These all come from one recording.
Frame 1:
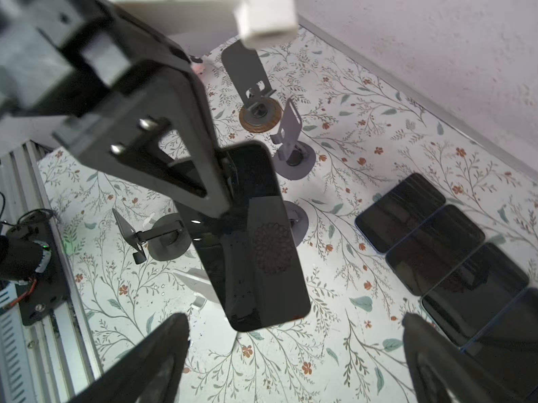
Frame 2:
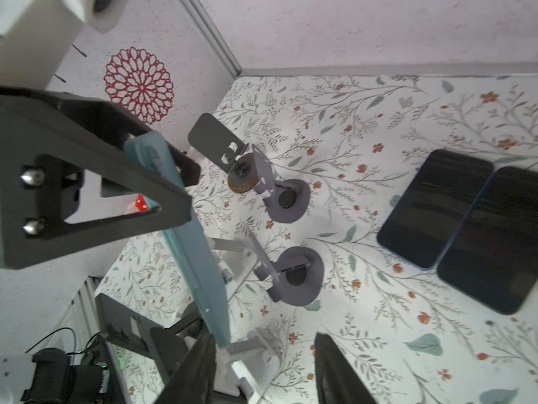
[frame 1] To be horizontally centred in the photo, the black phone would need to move left.
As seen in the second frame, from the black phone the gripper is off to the left.
